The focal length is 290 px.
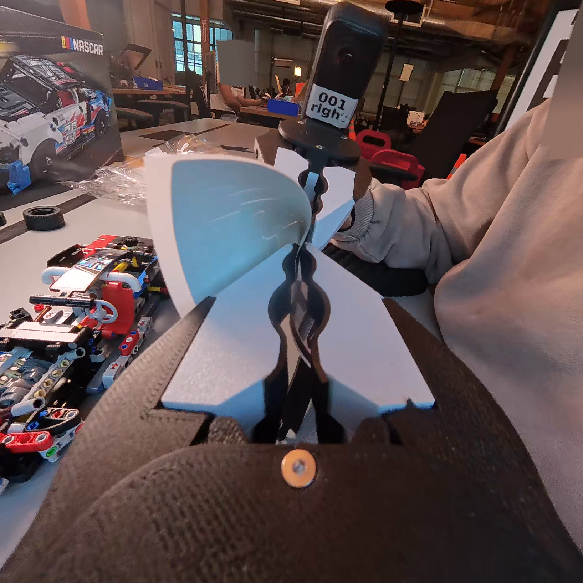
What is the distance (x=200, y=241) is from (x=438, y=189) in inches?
14.42

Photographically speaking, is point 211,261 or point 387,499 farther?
point 211,261

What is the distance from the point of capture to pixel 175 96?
345.5 centimetres

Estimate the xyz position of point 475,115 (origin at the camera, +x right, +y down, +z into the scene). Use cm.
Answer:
(66.2, -63.8, 96.9)

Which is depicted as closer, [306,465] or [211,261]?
[306,465]

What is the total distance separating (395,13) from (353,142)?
457.1cm

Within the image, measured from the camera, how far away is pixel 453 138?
3.435 ft

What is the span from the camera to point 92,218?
471 mm

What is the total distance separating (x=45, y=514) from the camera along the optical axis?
0.171 ft

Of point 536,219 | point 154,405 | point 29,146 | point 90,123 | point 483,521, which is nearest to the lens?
point 483,521

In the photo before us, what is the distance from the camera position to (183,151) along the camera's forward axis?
0.640 m

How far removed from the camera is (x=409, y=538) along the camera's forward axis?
45mm

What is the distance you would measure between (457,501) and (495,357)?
255 millimetres

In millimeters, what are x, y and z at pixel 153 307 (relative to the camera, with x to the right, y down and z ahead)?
(-143, 15, 307)

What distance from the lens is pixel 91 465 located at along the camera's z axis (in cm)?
5.8

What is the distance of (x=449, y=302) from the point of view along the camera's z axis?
315 mm

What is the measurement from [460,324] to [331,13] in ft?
0.943
